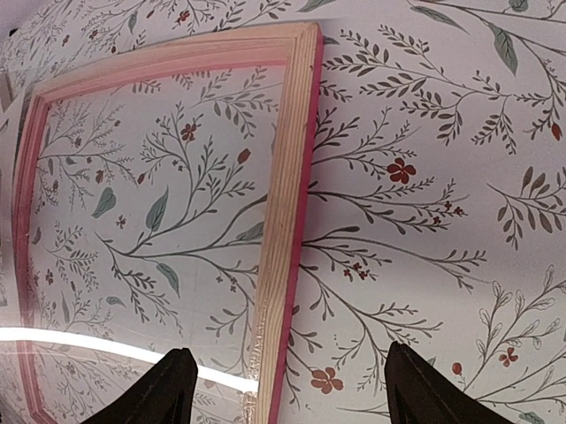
depth reading for the spot at pixel (416, 117) (cm): 15
the spot at pixel (168, 396) depth (cm): 7
farther from lens, the spot at pixel (33, 229) or the spot at pixel (484, 389): spot at pixel (33, 229)
the spot at pixel (311, 66) z distance from camera (cm): 15
the spot at pixel (299, 299) distance from viewpoint (cm): 16
camera range to the spot at pixel (334, 337) (cm): 16
the spot at pixel (299, 299) to the spot at pixel (168, 396) straight line (cm): 10
the spot at pixel (334, 337) distance from the spot at pixel (484, 389) (cm): 10
